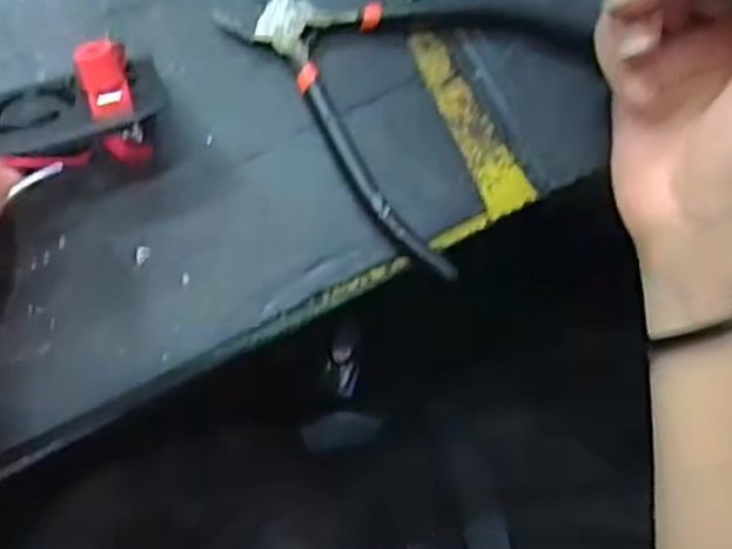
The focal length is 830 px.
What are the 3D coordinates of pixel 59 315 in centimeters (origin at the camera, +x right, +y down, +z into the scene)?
(-12.5, 1.7, 32.6)

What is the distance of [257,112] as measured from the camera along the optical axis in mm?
346

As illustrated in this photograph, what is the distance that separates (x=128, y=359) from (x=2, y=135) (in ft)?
0.33

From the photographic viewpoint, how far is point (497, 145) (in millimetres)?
360

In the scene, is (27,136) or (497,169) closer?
(27,136)

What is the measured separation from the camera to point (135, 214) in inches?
13.23

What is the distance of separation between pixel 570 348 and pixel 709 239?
20.3 centimetres

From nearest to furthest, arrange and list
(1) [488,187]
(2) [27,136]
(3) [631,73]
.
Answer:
(2) [27,136] < (3) [631,73] < (1) [488,187]

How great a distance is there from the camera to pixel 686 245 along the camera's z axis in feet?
1.05

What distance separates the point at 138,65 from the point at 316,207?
0.305ft

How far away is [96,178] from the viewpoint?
1.122 ft

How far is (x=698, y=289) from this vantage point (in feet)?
1.05

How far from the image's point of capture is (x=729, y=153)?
30.2cm

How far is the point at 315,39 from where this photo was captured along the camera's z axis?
0.35m

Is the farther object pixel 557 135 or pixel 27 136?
pixel 557 135

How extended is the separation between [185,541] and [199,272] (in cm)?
17.0

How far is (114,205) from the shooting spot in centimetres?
33.7

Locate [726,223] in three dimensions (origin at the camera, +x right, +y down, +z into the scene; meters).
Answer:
(0.124, -0.018, 0.307)

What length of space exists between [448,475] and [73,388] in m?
0.23

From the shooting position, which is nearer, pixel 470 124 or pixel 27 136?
pixel 27 136

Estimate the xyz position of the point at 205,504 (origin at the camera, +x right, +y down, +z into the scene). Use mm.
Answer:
(-88, 126, 448)

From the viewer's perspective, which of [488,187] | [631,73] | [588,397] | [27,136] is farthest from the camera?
[588,397]

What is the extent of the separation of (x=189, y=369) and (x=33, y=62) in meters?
0.15
